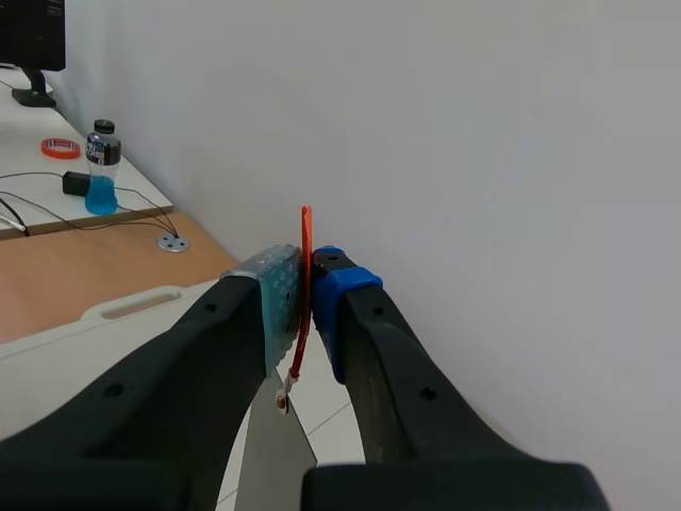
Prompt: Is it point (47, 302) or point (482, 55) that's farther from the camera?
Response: point (47, 302)

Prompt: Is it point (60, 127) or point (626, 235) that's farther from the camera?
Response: point (60, 127)

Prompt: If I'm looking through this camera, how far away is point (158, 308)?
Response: around 54.3 cm

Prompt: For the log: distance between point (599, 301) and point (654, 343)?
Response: around 8.1 cm

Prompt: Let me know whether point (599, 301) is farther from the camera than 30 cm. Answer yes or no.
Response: yes

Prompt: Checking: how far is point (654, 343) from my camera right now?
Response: around 53.8 cm

